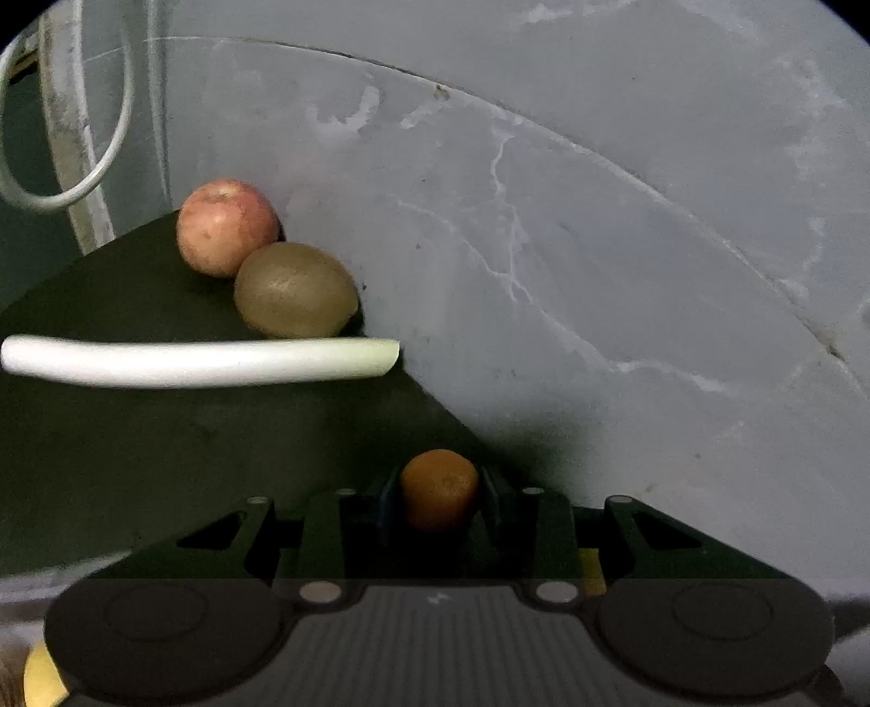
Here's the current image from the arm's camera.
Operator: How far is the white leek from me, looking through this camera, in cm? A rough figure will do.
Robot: Looks like 16 cm.
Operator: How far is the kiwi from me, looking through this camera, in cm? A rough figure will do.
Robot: Looks like 18 cm.
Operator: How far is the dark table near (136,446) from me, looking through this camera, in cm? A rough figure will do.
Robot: Looks like 15 cm.
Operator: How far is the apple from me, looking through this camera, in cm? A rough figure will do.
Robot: Looks like 19 cm.
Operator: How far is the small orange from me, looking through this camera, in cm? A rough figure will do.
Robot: Looks like 14 cm.
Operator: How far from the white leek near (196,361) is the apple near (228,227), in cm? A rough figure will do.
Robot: Just about 8 cm.
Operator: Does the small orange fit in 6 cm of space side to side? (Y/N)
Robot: Y
